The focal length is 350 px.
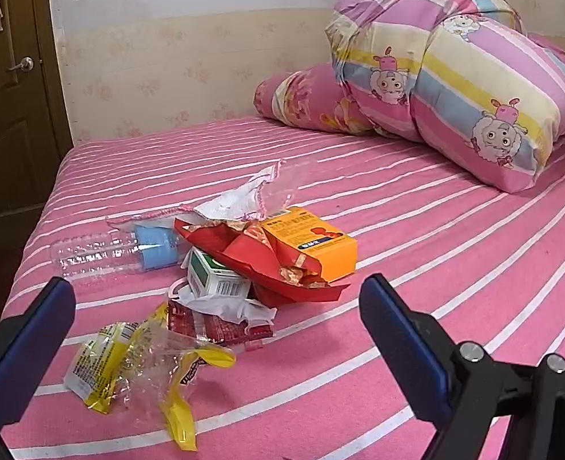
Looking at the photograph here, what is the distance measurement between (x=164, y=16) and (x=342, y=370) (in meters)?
1.786

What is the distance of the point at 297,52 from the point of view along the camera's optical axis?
1.886 m

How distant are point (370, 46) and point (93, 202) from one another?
69.5cm

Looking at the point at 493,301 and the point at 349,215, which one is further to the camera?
the point at 349,215

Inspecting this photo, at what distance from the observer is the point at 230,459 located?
0.220 metres

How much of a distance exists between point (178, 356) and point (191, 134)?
111.8 centimetres

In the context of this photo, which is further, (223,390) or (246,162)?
(246,162)

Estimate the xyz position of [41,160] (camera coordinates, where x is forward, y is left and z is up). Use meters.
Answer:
(1.427, 1.180, 0.318)

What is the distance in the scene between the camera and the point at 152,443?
22.2 centimetres

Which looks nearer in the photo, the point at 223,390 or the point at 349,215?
the point at 223,390

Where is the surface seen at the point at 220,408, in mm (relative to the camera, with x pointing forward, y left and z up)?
(256, 43, -144)

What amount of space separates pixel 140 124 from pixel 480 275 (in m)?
1.691

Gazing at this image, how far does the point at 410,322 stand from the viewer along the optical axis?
0.096m

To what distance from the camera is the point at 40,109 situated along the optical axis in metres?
1.331

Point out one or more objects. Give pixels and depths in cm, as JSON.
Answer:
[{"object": "pink striped bed", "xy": [331, 378], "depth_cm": 28.1}, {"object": "orange box", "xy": [311, 246], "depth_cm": 39.8}, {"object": "blue label", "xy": [156, 247], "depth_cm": 40.9}, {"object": "folded striped quilt", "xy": [462, 83], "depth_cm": 58.1}, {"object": "red foil bag", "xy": [262, 255], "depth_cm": 27.5}]

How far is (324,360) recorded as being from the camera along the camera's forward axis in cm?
29.9

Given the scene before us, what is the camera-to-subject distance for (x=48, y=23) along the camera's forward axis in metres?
1.183

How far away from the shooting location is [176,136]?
1241mm
